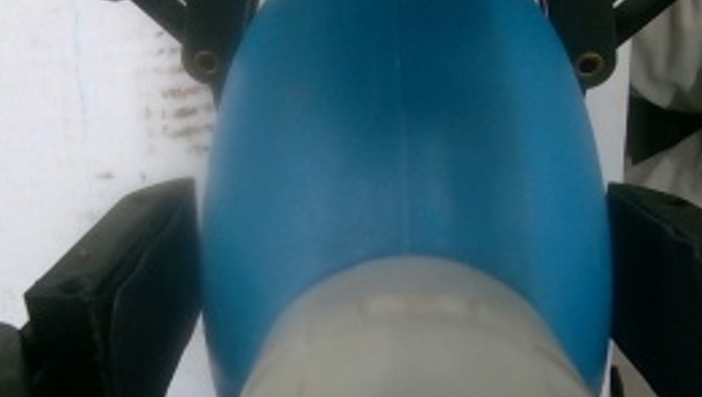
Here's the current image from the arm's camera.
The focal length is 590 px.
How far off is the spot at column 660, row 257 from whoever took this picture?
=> 95 millimetres.
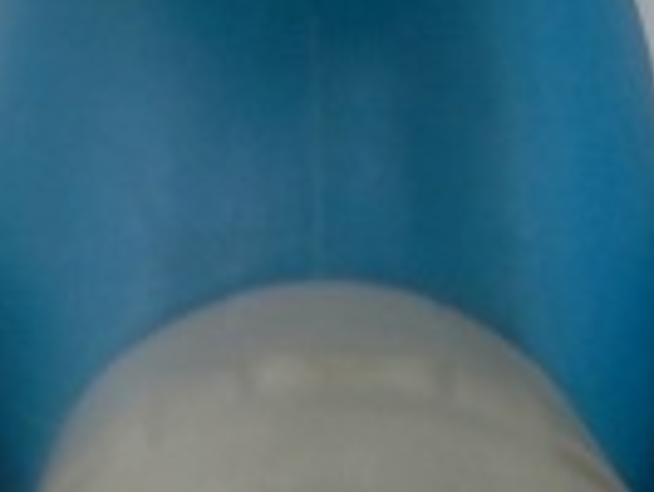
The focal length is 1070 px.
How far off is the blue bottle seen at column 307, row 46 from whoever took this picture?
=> 64 millimetres.
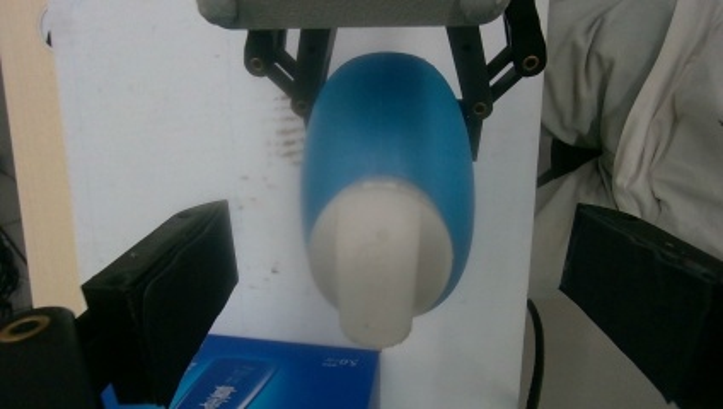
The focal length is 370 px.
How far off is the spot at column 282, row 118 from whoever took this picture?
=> 370 millimetres.
